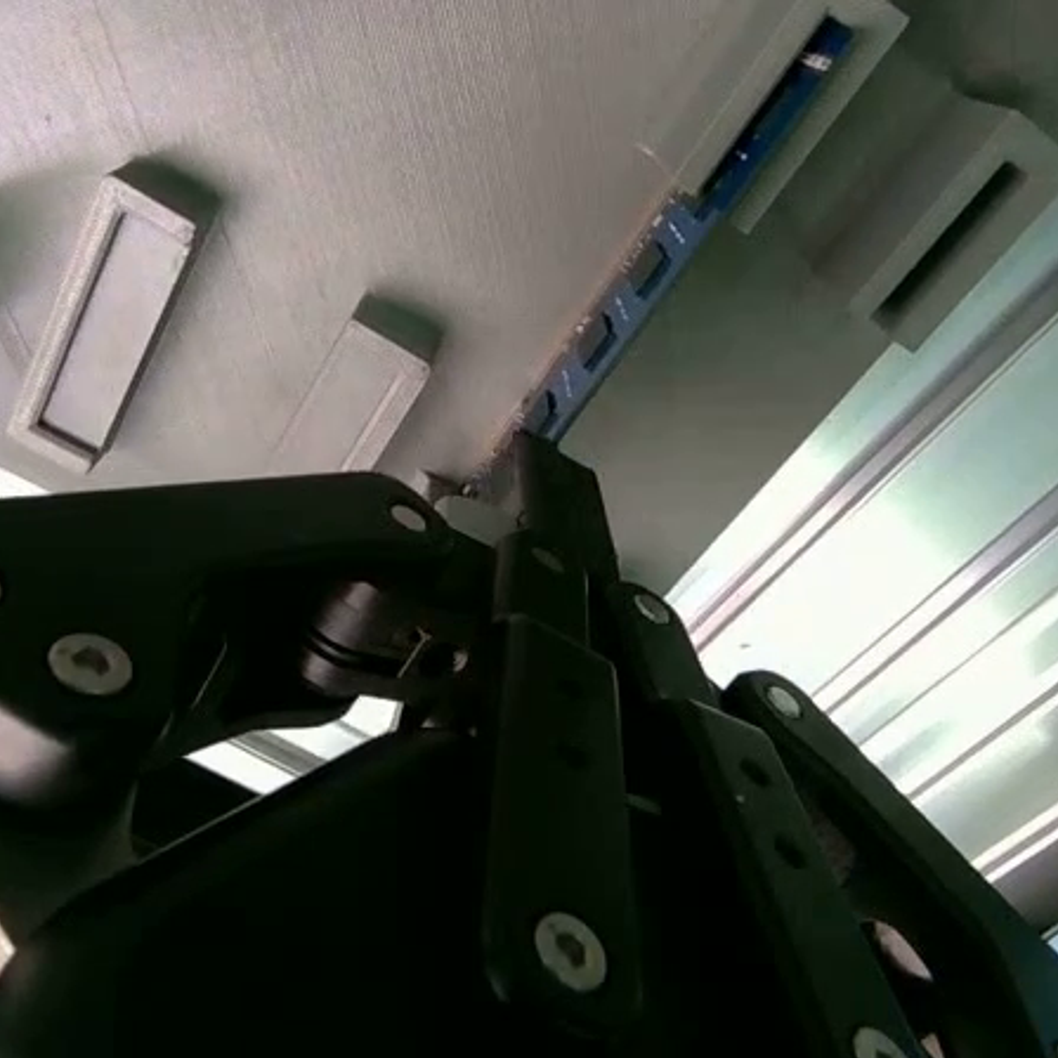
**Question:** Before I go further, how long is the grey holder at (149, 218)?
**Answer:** It's 2.3 inches long.

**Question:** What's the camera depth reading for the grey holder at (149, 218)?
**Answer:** It's about 6.3 inches away.

